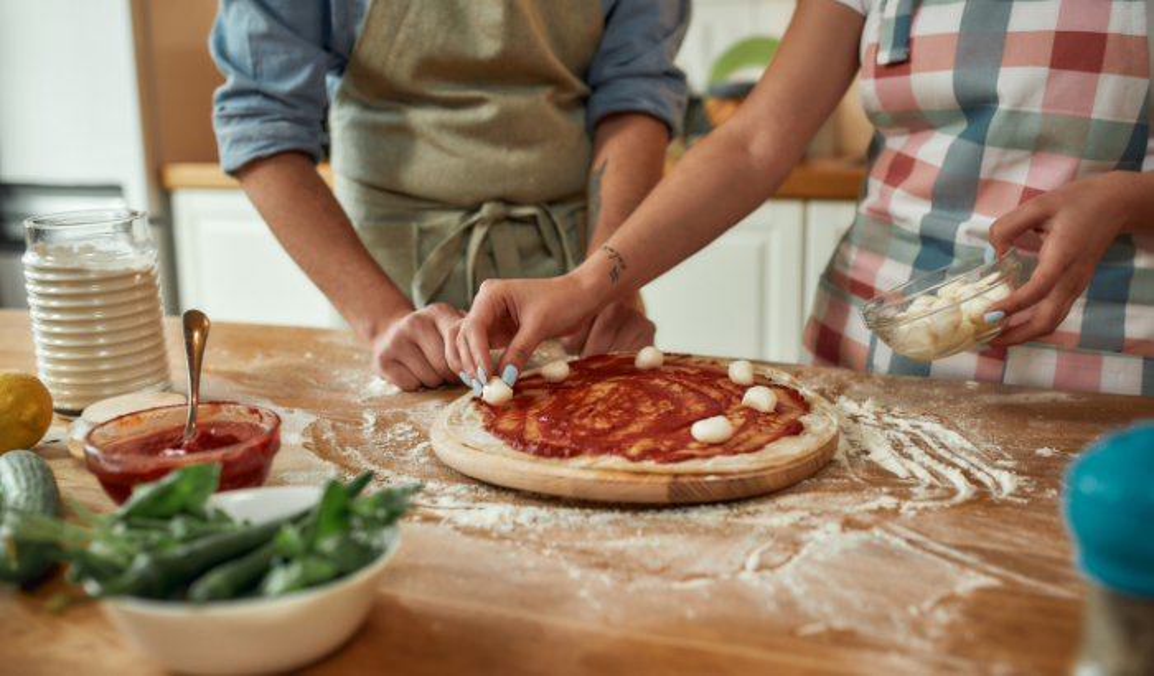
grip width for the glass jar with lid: 10.0 centimeters
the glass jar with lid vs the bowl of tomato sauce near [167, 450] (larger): the glass jar with lid
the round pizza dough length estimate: 28.8 centimeters
